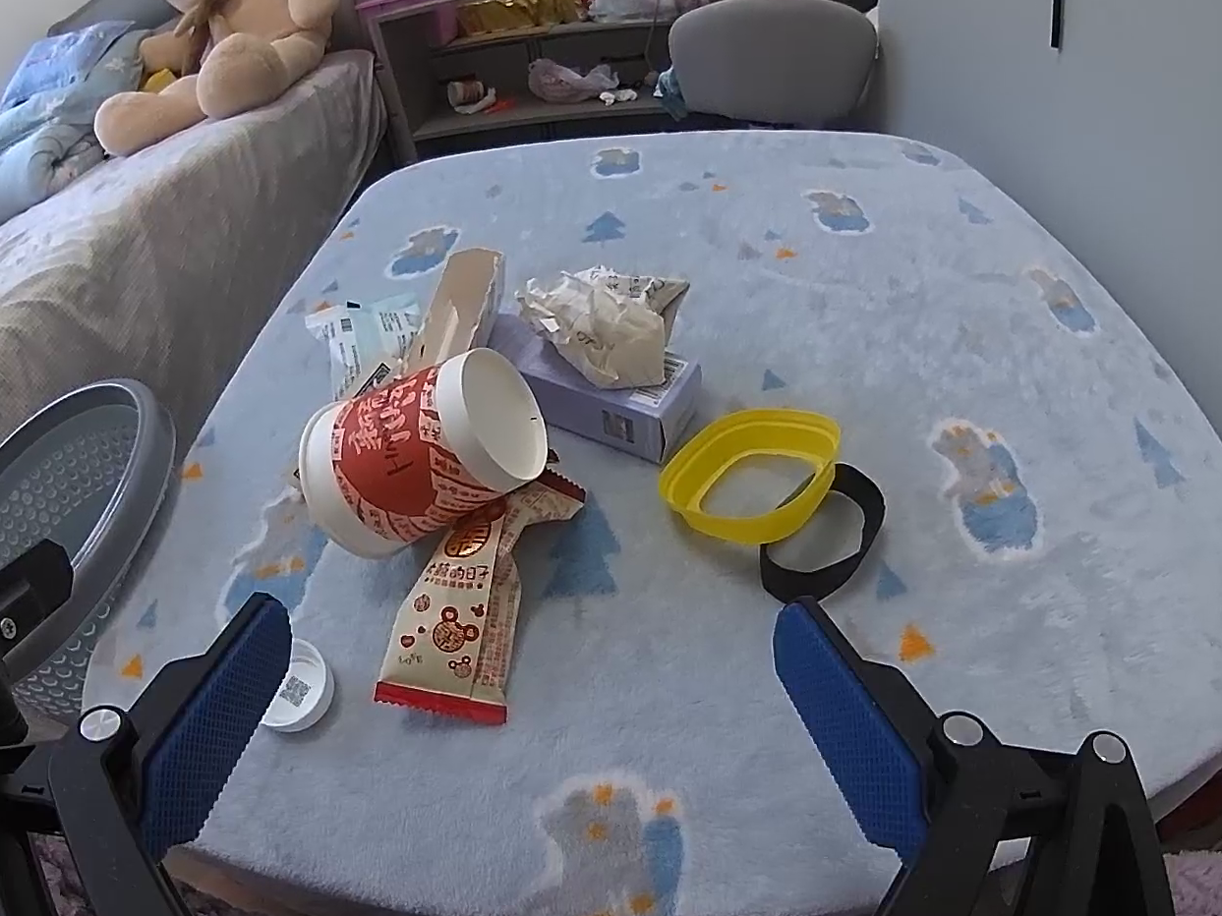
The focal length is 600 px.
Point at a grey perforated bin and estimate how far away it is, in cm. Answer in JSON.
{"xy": [82, 476], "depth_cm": 41.8}
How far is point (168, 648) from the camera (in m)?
0.24
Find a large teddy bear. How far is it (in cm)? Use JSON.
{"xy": [257, 5], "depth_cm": 119.8}
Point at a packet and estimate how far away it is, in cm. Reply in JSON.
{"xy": [447, 654], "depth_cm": 20.5}
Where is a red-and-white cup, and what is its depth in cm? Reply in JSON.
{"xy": [393, 462], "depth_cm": 21.1}
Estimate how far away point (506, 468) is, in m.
0.21
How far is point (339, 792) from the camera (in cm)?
18.6
